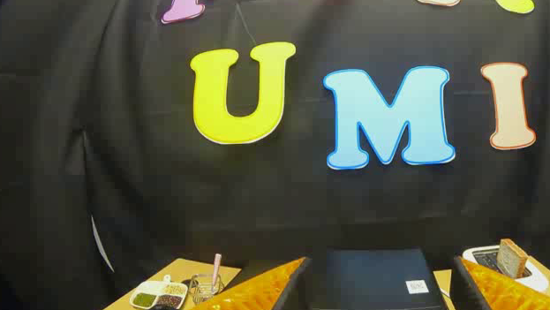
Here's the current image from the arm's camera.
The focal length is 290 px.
Question: For the point at (x=183, y=266) and the point at (x=504, y=189), which is farther from the camera?
Answer: Probably the point at (x=183, y=266).

Question: Please compute the straight-line distance between the point at (x=384, y=169) and the point at (x=504, y=189). Give it in millimeters.
Answer: Roughly 388 mm in a straight line.

Question: How far back from the lens is the point at (x=384, y=169), in millimeters?
Answer: The camera is 737 mm from the point at (x=384, y=169).

Question: Could you work out the distance between the point at (x=332, y=121) and the point at (x=188, y=67), in millimeters?
Answer: About 498 mm, straight-line.

Question: How far from the camera would you say the point at (x=332, y=121) is, in millimeters?
Answer: Depth: 768 mm.

